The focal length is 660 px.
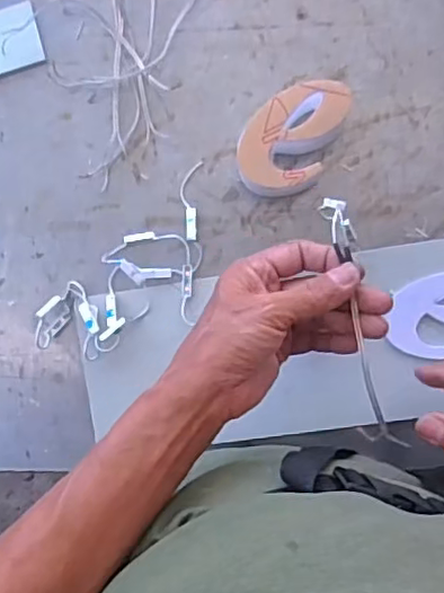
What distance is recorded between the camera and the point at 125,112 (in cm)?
55.0

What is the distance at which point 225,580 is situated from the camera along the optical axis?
0.328 metres

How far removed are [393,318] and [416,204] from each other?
91 mm

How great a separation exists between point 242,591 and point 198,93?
39.0 centimetres

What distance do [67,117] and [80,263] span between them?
12.1 centimetres

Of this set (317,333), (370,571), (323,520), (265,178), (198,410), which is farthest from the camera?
(265,178)

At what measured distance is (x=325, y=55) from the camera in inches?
21.60

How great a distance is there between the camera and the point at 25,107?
0.559 meters

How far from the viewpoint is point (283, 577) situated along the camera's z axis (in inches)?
12.49

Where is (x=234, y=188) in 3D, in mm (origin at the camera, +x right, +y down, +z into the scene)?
(9, -87, 550)

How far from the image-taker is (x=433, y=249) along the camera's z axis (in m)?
0.545

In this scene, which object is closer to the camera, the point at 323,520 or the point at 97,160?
the point at 323,520

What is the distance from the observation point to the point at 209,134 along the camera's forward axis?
55.0cm

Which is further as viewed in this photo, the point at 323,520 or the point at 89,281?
the point at 89,281

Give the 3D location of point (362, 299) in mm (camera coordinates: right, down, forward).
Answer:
(87, 3, 423)

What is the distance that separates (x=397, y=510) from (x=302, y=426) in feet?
0.499

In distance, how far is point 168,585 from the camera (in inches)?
13.59

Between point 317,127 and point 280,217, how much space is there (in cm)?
7.7

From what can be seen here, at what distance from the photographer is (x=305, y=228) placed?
54.8 centimetres

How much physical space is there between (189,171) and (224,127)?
4.5cm

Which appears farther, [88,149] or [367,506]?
[88,149]

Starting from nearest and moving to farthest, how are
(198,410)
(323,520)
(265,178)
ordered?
(323,520) → (198,410) → (265,178)

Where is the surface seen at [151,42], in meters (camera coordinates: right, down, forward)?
(-0.059, -0.205, 0.550)
